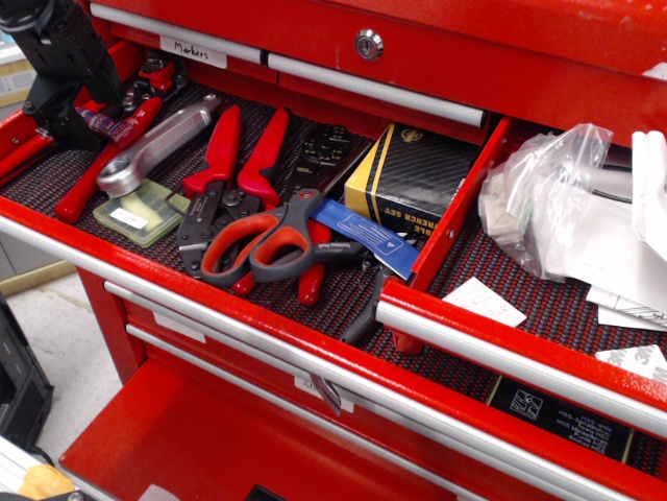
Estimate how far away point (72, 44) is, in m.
0.423
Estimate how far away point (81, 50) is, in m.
0.430
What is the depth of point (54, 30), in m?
0.415
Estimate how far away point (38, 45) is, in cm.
42.9
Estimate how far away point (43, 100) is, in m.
0.438
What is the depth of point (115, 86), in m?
0.508
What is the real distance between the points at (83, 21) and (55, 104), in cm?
6.3
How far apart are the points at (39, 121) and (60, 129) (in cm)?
2.0
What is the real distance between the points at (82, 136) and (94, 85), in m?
0.062
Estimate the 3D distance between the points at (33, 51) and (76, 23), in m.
0.039
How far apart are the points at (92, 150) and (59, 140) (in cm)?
2.4
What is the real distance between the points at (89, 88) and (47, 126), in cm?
7.9
